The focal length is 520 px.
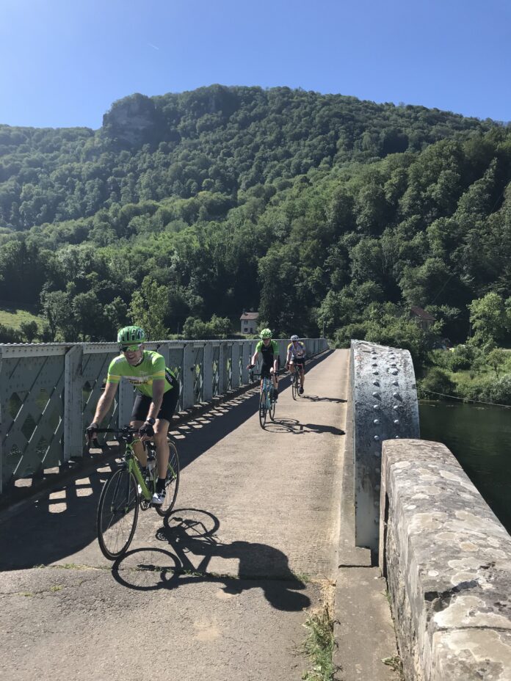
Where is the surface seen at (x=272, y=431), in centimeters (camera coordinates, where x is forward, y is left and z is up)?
(875, -29, -154)

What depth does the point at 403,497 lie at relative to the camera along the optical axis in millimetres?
2129

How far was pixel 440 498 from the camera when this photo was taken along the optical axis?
204 cm

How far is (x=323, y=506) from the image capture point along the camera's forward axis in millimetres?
4934

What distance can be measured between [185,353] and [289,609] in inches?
279

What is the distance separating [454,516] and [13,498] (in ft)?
13.6

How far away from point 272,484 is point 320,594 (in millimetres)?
2464

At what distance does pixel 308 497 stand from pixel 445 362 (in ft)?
242

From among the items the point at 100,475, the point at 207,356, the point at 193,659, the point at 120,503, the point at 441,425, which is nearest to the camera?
the point at 193,659

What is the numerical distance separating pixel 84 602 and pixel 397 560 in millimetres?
1901

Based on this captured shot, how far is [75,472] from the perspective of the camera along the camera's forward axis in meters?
5.70

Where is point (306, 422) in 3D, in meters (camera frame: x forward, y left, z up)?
(9.71, -0.95, -1.53)

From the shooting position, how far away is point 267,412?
9812 mm

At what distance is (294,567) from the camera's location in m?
3.56

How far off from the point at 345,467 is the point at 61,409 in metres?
3.15

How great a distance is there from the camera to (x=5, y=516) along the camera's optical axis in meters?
4.41

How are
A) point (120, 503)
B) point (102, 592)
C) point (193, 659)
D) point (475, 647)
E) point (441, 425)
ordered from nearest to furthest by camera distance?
point (475, 647) → point (193, 659) → point (102, 592) → point (120, 503) → point (441, 425)

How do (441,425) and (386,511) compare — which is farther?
(441,425)

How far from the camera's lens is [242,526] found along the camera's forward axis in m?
4.36

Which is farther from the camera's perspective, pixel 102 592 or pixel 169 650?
pixel 102 592

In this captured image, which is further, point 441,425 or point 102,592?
point 441,425

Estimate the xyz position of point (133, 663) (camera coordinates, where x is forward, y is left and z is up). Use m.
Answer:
(2.49, 0.58, -1.55)

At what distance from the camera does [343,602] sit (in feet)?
9.32
